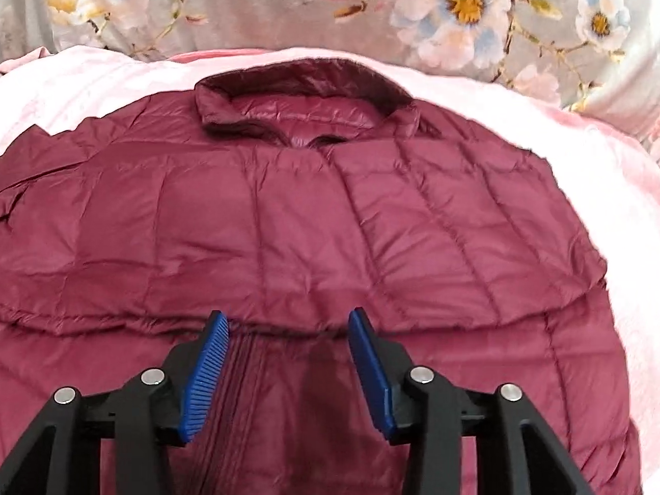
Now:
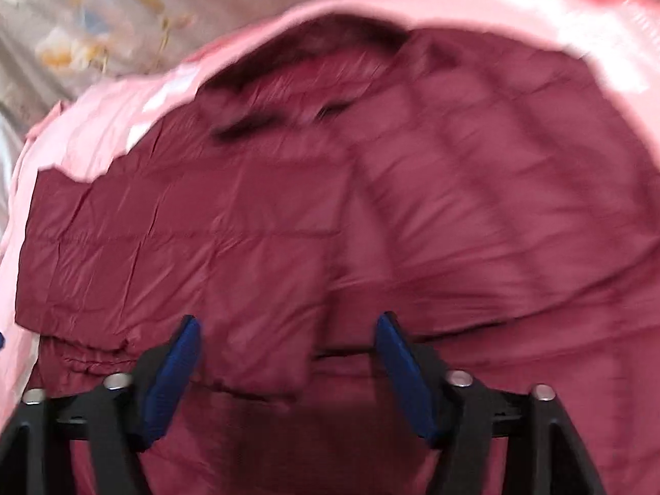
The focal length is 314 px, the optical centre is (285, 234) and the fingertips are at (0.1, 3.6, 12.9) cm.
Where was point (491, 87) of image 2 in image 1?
[468, 161]
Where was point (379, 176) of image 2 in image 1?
[369, 204]
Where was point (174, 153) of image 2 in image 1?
[156, 133]
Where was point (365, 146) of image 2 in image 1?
[358, 177]
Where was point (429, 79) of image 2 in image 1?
[417, 141]
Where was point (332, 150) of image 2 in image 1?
[328, 170]
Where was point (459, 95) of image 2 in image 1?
[441, 159]
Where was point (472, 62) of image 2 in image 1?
[454, 138]
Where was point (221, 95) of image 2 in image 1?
[220, 96]
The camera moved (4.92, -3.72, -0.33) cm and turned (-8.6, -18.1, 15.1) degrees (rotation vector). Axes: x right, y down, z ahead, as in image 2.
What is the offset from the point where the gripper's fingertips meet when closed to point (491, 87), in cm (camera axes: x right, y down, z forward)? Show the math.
Same point in image 1: (468, 161)
Lens distortion: too large to triangulate
Estimated depth ≈ 15.9 cm
Right of the camera ≈ 13.7 cm
Down from the camera ≈ -9.7 cm
Offset = (right, down, depth) - fingertips = (13.7, -9.7, 15.9) - (0.1, 3.6, 12.9) = (13.6, -13.3, 3.0) cm
Would the fingertips close on that exact spot? no
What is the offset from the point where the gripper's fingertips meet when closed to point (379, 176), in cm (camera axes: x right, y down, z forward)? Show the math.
Same point in image 1: (369, 204)
Lens distortion: small
With the camera's turn undone = (369, 204) rotated by (8.6, 18.1, -15.1) degrees = (473, 107)
Parallax in x = 473 - 379 = 94 px
Pixels from centre = 473 - 285 = 188 px
Depth = (focal length * move right - pixels from centre * move ahead) / parallax = (314 * 4.92 - 188 * (-0.33)) / 94 = (1544.88 - (-62.04)) / 94 = 1606.92 / 94 = 17.1 cm
Right of the camera ≈ 5.3 cm
Down from the camera ≈ -3.2 cm
Offset = (right, down, depth) - fingertips = (5.3, -3.2, 17.1) - (0.1, 3.6, 12.9) = (5.2, -6.8, 4.2) cm
Would the fingertips close on that exact spot? no
